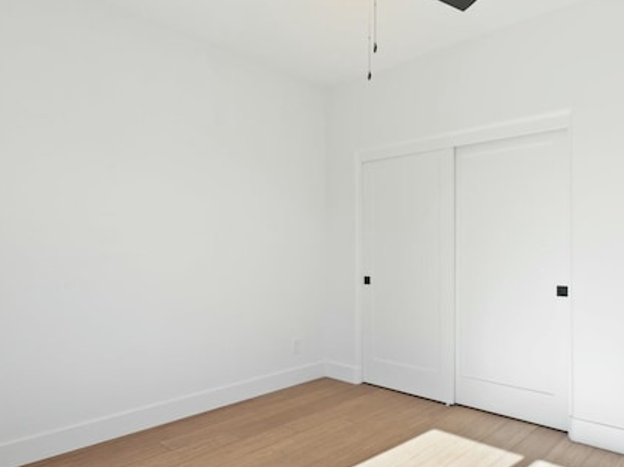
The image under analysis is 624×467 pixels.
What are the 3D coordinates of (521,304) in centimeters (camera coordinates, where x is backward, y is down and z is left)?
(-311, 51, -152)

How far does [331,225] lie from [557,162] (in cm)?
218

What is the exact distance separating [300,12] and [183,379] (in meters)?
2.75

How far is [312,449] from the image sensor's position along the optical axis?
280 centimetres

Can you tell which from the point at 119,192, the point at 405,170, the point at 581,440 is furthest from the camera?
the point at 405,170

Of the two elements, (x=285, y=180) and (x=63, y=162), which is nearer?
(x=63, y=162)

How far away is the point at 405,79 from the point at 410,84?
0.22ft

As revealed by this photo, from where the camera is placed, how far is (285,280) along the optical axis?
13.7 ft

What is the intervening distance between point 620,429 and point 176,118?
362 cm

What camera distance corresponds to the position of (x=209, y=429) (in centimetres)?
323

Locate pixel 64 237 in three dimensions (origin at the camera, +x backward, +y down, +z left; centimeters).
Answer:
(-301, 3, 151)

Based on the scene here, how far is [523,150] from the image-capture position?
3.14 meters

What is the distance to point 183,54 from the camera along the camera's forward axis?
3576 mm

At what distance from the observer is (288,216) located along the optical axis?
4.23 metres

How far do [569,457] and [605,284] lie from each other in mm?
1056

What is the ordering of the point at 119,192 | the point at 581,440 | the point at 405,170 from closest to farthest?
1. the point at 581,440
2. the point at 119,192
3. the point at 405,170

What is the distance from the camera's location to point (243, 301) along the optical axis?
3868 millimetres

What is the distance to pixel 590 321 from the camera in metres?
2.67

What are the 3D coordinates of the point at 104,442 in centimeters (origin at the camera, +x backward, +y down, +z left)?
(-306, 136, 133)

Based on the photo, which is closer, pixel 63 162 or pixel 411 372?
pixel 63 162

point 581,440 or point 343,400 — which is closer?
point 581,440

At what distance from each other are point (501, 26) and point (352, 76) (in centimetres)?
144

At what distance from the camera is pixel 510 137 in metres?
3.20
